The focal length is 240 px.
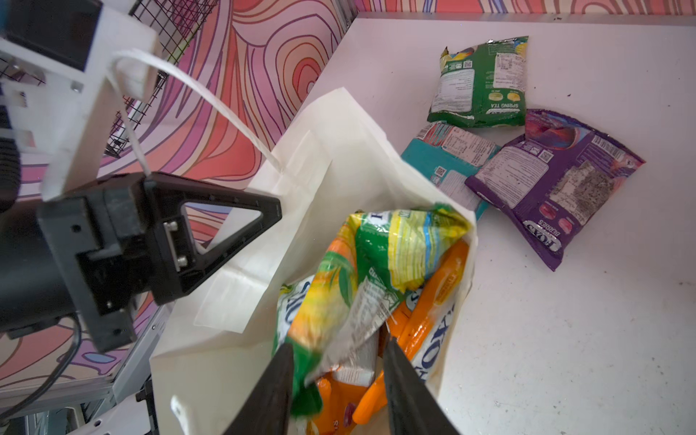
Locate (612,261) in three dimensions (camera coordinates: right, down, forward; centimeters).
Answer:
(30.7, 4.6, 27.0)

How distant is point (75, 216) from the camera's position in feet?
0.323

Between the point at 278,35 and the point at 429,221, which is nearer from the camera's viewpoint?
the point at 429,221

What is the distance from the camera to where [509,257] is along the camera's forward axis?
313 mm

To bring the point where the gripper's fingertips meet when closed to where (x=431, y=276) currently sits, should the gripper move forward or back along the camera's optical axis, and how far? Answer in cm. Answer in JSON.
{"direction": "forward", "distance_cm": 7.7}

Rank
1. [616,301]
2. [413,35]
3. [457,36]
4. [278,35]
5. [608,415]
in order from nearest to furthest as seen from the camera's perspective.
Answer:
[608,415]
[616,301]
[457,36]
[413,35]
[278,35]

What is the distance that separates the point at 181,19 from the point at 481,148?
514mm

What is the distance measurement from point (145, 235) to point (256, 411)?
11.4 cm

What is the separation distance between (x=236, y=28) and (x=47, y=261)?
520 mm

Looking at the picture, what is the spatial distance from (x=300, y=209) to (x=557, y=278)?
31.1 cm

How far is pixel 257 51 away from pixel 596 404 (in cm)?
72.1

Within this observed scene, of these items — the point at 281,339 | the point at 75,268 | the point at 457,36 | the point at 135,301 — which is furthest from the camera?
the point at 457,36

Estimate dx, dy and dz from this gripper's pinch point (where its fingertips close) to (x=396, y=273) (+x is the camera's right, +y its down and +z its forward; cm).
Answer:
(4.0, -1.5, 6.9)

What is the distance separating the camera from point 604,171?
27.7cm

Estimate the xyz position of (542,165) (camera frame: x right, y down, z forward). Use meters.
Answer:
(0.245, -0.057, 0.287)

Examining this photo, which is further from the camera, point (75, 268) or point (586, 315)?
point (586, 315)

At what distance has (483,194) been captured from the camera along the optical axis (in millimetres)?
310

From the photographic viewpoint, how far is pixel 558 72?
14.24 inches

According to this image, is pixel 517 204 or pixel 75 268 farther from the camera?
pixel 517 204

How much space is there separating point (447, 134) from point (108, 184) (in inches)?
14.78

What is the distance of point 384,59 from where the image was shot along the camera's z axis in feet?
1.709

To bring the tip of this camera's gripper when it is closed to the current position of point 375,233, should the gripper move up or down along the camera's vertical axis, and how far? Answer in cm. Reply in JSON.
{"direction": "up", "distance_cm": 4.1}

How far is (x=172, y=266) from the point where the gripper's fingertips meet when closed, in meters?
0.107

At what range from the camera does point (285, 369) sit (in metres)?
0.080

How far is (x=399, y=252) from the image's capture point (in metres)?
0.157

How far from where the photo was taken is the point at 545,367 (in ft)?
0.877

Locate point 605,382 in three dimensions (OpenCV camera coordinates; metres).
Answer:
(0.272, 0.155, 0.246)
